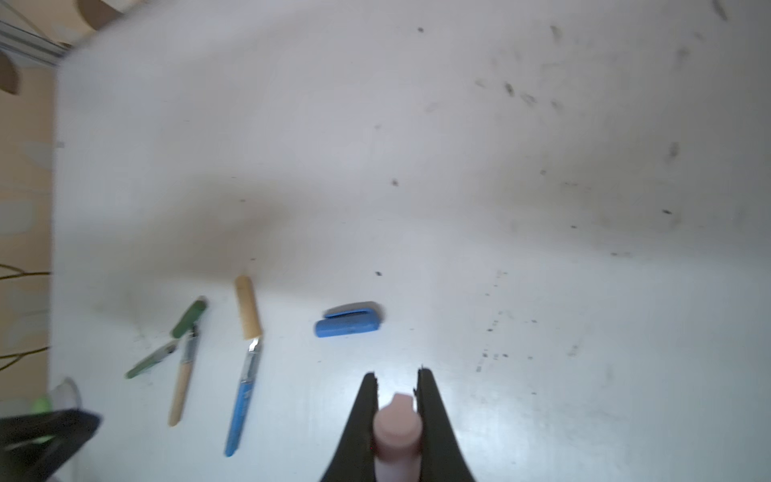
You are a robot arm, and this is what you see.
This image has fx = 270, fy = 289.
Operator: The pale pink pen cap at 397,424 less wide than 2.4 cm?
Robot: yep
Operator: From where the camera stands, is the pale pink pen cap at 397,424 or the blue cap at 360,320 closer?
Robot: The pale pink pen cap is the nearer one.
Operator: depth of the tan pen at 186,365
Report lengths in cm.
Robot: About 30.3 cm from the camera.
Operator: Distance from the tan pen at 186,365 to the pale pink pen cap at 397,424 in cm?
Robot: I'd say 34.5 cm.
